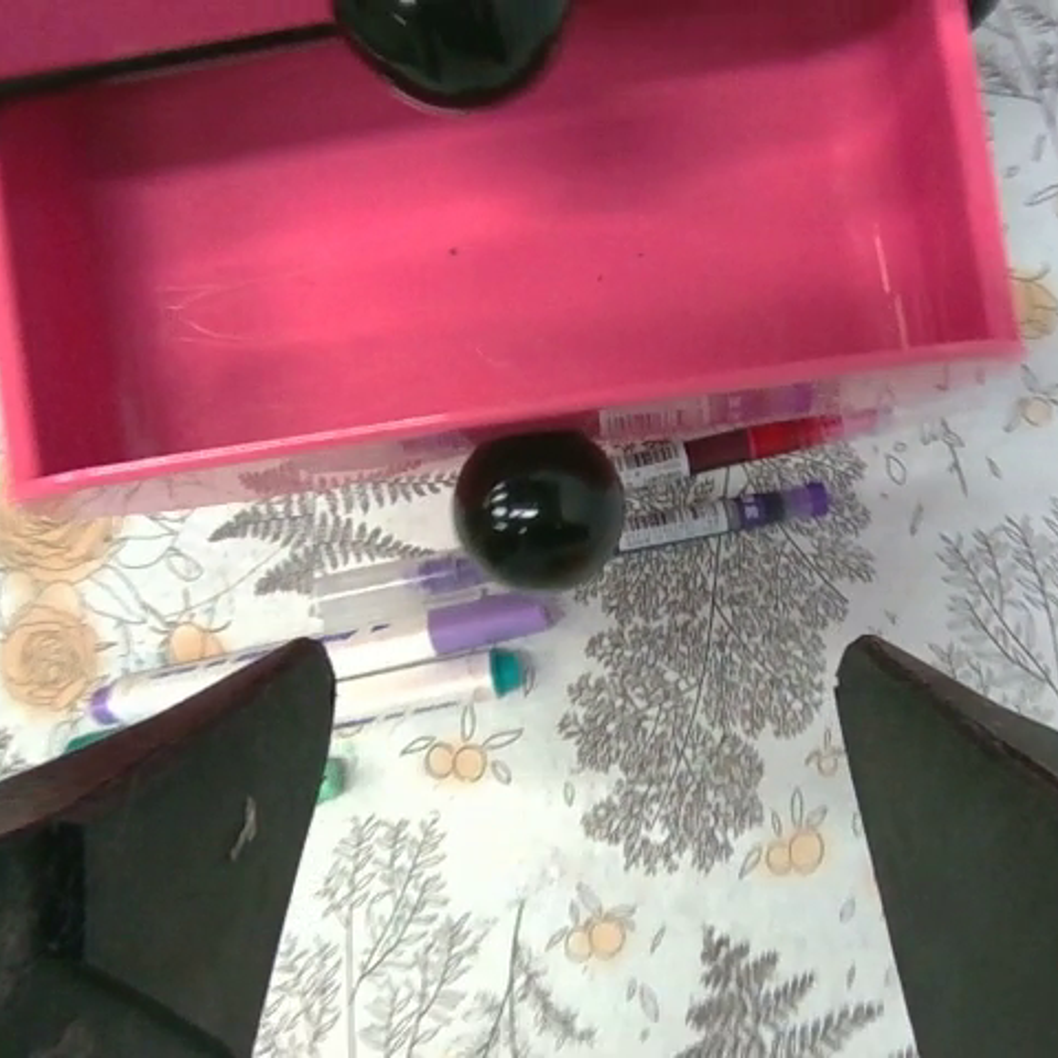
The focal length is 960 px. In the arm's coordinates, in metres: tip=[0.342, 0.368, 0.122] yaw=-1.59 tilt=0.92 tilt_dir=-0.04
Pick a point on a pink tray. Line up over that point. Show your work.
Pink tray: at (329, 281)
Spot straight below the gripper: (574, 625)
Error right in the picture: about -0.050 m
Error up in the picture: about 0.071 m
Picture right, in the arm's axes = (cos(yaw), sin(yaw)) = (cos(-1.59), sin(-1.59)) = (-0.019, -1.000)
Picture up, in the arm's axes = (-sin(yaw), cos(yaw)) = (1.000, -0.019)
Move = error right * picture right + error up * picture up = -0.050 * (-0.019, -1.000) + 0.071 * (1.000, -0.019) = (0.072, 0.049) m
Goal = tip + move = (0.342, 0.368) + (0.072, 0.049) = (0.414, 0.417) m
Distance to move = sqrt(0.072^2 + 0.049^2) = 0.087 m
Lined up before moving (within 0.02 m)? 0.087 >= 0.02, so no
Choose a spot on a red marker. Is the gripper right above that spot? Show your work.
Red marker: at (666, 461)
Spot straight below the gripper: (574, 625)
Error right in the picture: about 0.024 m
Error up in the picture: about 0.044 m
Picture right, in the arm's axes = (cos(yaw), sin(yaw)) = (cos(-1.59), sin(-1.59)) = (-0.019, -1.000)
Picture up, in the arm's axes = (-sin(yaw), cos(yaw)) = (1.000, -0.019)
Move = error right * picture right + error up * picture up = 0.024 * (-0.019, -1.000) + 0.044 * (1.000, -0.019) = (0.044, -0.025) m
Goal = tip + move = (0.342, 0.368) + (0.044, -0.025) = (0.386, 0.343) m
Distance to move = sqrt(0.044^2 + (-0.025)^2) = 0.051 m
Lined up (within 0.02 m)? 0.051 >= 0.02, so no
